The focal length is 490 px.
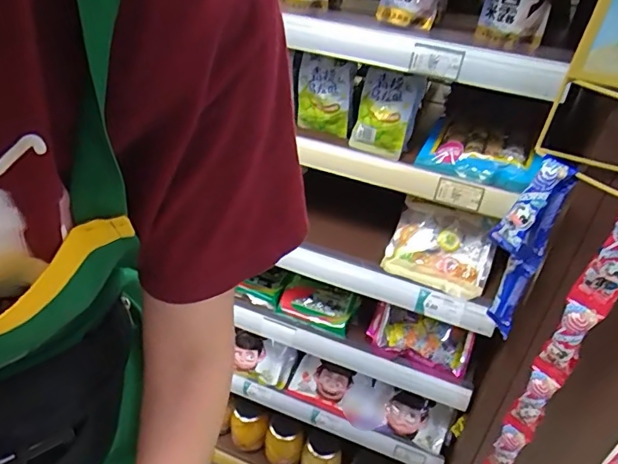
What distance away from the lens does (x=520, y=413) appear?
0.649 metres

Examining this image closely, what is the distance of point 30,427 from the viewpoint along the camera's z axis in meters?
0.348

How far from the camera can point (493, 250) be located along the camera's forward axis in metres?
0.737

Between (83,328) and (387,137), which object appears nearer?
(83,328)

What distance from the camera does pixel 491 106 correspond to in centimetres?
75.0

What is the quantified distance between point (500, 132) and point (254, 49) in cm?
55.9

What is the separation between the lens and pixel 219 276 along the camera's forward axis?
12.83 inches

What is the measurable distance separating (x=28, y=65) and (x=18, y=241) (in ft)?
0.274

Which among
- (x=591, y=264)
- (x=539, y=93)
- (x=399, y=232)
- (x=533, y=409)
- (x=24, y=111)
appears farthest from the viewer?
(x=399, y=232)

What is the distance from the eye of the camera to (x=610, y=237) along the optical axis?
492 mm

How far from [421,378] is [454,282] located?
0.722ft

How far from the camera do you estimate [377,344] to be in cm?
88.5

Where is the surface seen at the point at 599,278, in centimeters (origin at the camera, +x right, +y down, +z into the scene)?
(30.5, 4.9, 51.1)

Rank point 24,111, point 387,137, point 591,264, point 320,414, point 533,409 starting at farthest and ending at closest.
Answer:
point 320,414, point 387,137, point 533,409, point 591,264, point 24,111

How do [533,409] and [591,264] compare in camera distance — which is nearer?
[591,264]

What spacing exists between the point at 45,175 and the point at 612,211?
51.1 centimetres

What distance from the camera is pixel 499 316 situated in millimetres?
646

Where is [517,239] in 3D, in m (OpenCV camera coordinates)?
(0.230, 0.008, 0.535)

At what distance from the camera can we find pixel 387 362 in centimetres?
86.4

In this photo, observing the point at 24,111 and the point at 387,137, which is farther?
the point at 387,137

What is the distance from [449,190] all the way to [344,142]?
0.176 metres

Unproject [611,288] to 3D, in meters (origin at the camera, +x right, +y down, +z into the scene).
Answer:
(0.317, 0.060, 0.508)

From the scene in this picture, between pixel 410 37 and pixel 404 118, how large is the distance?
111 millimetres
